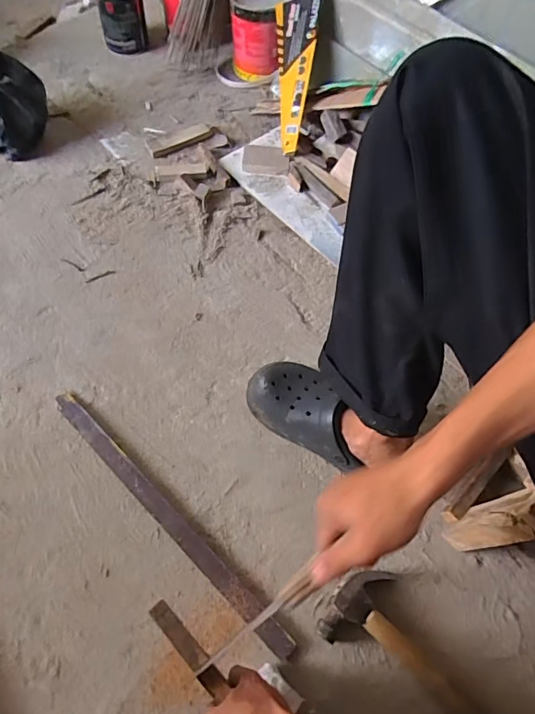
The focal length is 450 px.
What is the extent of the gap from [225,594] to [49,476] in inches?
12.31

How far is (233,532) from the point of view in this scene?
64.6cm

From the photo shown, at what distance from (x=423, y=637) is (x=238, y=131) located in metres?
1.00

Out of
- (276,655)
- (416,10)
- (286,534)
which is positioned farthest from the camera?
(416,10)

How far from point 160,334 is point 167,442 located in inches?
7.70

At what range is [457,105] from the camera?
1.173ft

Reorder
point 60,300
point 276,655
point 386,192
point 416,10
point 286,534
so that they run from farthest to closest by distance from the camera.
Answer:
1. point 416,10
2. point 60,300
3. point 286,534
4. point 276,655
5. point 386,192

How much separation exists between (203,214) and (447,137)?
612mm

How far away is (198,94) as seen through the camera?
42.33 inches

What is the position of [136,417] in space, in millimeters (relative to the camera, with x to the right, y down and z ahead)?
(-212, 97, 711)

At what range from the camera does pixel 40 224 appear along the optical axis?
0.87 metres

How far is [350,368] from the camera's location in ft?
1.92

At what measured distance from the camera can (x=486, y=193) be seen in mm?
358

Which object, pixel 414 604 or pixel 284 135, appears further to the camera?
pixel 284 135

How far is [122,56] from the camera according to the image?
1.10 meters

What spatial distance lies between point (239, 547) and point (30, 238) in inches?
26.91

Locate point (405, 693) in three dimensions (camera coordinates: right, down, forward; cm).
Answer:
(17.3, 42.3, 56.5)

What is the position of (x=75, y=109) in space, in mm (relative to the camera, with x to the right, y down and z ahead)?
(-439, -563, 1028)

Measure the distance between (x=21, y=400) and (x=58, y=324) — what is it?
0.15 meters

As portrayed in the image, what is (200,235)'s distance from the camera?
34.62 inches

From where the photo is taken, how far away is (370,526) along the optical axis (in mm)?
341

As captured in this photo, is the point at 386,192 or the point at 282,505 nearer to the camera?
the point at 386,192

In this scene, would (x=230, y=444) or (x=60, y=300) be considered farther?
(x=60, y=300)
